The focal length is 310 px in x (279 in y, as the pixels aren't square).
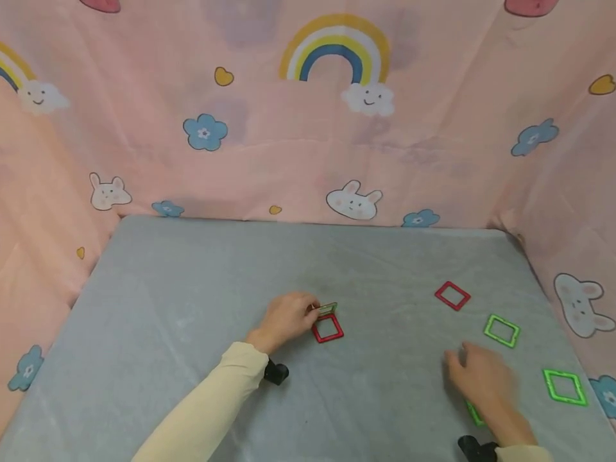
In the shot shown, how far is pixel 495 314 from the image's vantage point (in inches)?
26.54

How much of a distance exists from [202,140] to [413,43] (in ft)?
1.313

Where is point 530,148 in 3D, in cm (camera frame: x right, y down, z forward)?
(42.4, -17.6, 64.3)

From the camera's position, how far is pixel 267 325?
0.513 metres

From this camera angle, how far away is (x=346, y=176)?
27.88 inches

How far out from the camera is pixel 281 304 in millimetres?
538

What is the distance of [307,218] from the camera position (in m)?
0.794

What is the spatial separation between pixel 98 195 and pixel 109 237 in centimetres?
12.0

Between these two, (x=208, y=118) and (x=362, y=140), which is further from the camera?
(x=362, y=140)

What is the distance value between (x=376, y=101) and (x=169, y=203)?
0.529 metres

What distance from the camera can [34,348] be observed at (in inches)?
20.61

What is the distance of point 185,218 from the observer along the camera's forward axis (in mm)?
813

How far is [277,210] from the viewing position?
2.557 ft

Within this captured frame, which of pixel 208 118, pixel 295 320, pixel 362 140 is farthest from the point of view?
pixel 362 140

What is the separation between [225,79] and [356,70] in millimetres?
223

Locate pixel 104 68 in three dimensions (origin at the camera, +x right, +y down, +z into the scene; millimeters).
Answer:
(-357, -318, 511)

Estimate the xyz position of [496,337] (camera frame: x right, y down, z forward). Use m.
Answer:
(0.360, 0.228, 0.640)

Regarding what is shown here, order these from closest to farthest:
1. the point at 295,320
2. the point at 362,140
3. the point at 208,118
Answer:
the point at 295,320 < the point at 208,118 < the point at 362,140

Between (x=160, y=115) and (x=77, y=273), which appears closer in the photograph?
(x=160, y=115)

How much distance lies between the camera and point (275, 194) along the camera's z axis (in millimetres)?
745

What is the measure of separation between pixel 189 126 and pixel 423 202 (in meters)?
0.546

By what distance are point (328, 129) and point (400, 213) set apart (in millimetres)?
298
